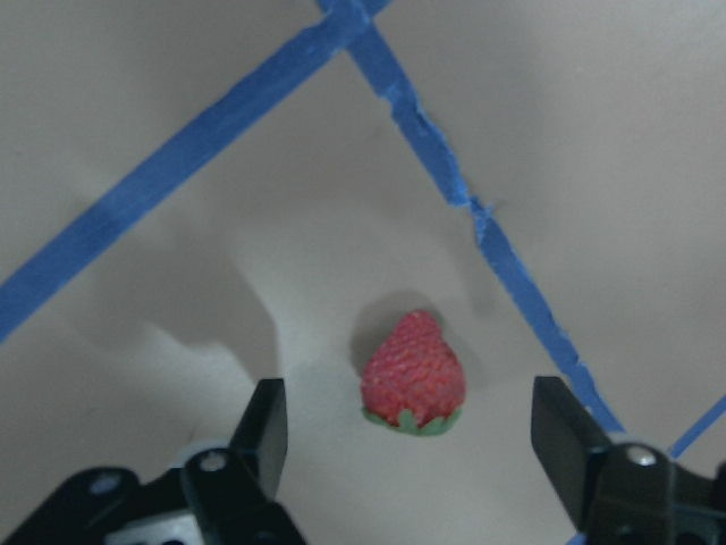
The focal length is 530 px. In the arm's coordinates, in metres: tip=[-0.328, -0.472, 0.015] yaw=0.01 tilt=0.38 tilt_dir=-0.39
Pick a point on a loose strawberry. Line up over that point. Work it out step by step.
Loose strawberry: pixel (413, 370)
Where the gripper would land: (409, 399)
Gap right in the image ~ -0.002 m
Gap up in the image ~ 0.014 m
Image right, in the arm's axes = (cos(yaw), sin(yaw)) = (cos(0.01), sin(0.01)) = (1.000, 0.010)
Image up, in the arm's axes = (-sin(yaw), cos(yaw)) = (-0.010, 1.000)
Move = gap right * image right + gap up * image up = -0.002 * (1.000, 0.010) + 0.014 * (-0.010, 1.000) = (-0.002, 0.014) m
Goal = tip + move = (-0.328, -0.472) + (-0.002, 0.014) = (-0.330, -0.458) m
Distance to move = sqrt((-0.002)**2 + 0.014**2) = 0.014 m
Lined up before moving (within 0.02 m)? 0.014 < 0.02, so yes
